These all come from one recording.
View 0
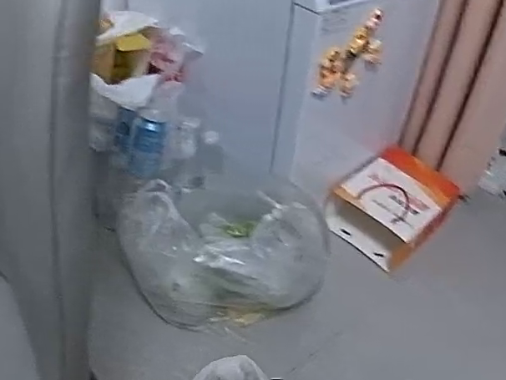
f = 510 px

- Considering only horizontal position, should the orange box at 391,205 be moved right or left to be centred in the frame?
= left
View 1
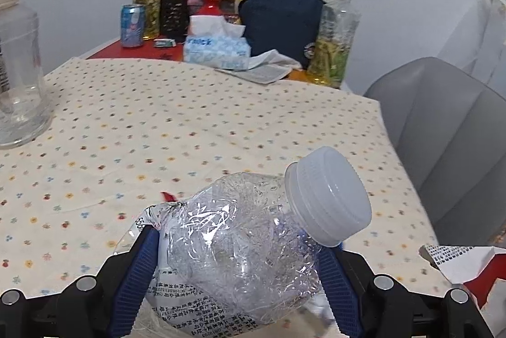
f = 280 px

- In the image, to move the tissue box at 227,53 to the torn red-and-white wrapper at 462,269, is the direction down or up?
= down
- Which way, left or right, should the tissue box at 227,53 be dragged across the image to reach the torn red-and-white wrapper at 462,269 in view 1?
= right
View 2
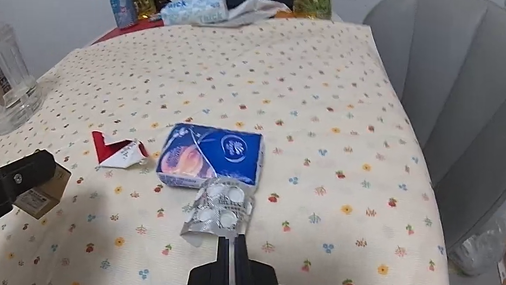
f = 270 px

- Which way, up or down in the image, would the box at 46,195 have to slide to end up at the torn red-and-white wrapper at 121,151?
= up
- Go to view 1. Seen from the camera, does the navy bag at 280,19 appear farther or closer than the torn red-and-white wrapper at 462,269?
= farther
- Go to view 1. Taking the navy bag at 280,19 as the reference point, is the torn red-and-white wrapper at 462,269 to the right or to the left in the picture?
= right
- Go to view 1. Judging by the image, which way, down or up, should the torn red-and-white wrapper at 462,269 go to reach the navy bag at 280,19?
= up
